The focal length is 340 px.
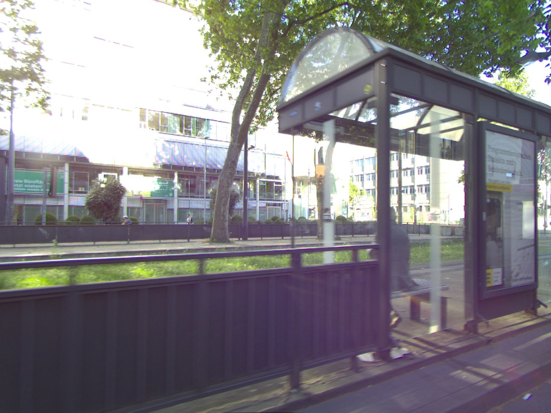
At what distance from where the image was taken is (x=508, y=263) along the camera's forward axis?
4060 millimetres

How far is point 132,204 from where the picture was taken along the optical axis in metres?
37.7

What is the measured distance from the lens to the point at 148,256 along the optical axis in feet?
36.1

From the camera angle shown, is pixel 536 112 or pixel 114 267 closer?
pixel 536 112

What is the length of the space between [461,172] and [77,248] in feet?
37.0

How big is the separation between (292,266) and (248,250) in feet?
12.3

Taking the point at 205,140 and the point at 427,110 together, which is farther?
the point at 205,140

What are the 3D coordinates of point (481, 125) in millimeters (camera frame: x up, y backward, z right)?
(841, -3742, 2230)

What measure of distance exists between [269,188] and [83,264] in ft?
144

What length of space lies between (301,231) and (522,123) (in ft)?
55.0

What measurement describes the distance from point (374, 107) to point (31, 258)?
10.4 m

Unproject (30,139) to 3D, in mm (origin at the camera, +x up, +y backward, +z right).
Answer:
(6051, -31180, -22971)

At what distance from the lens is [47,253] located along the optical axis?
9.71m

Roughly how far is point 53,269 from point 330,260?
7.83 meters

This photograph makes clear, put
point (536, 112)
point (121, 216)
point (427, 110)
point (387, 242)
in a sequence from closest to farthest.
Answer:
point (387, 242)
point (427, 110)
point (536, 112)
point (121, 216)

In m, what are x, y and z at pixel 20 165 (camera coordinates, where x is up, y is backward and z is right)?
(3.85, -32.16, -24.70)

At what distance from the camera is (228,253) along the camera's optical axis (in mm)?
12224

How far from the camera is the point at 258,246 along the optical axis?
13525mm

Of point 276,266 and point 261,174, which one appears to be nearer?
point 276,266

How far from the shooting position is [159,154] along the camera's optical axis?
37.8 meters

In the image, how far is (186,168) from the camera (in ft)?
131

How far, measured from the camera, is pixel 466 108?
374 cm

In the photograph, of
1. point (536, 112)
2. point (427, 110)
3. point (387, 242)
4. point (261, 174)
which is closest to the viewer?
point (387, 242)
